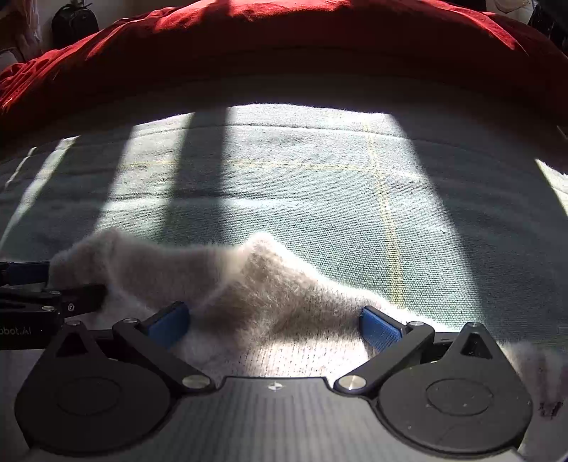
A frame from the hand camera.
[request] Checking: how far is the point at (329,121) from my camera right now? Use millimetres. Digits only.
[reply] 250
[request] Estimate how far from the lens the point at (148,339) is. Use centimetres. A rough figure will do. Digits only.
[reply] 8
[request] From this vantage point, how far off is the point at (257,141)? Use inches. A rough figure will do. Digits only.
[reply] 9
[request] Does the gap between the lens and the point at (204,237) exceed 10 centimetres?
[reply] Yes.
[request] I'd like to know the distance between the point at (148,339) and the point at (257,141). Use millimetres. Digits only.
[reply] 209
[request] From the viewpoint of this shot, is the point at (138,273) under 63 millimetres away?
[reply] No.
